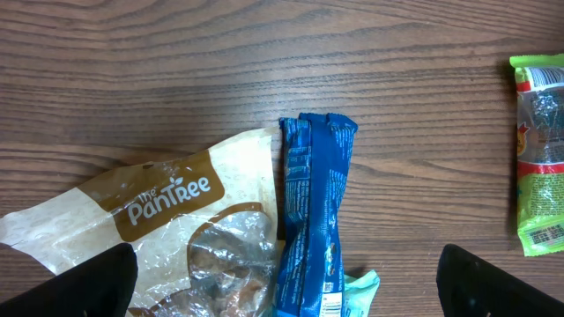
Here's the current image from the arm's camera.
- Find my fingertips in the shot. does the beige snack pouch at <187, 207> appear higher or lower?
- higher
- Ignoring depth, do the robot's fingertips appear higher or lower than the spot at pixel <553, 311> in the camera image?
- higher
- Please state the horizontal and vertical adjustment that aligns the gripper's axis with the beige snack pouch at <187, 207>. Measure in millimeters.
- 62mm left / 37mm down
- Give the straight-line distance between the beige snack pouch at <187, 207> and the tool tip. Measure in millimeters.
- 109mm
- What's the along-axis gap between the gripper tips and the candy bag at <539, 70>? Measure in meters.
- 0.189m
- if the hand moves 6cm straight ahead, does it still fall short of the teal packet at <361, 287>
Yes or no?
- yes
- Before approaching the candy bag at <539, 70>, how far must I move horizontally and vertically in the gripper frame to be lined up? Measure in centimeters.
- 22.6cm right / 3.3cm up
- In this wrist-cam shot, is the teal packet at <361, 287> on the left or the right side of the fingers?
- right
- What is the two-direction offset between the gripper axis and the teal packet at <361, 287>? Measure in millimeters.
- 65mm right / 126mm down
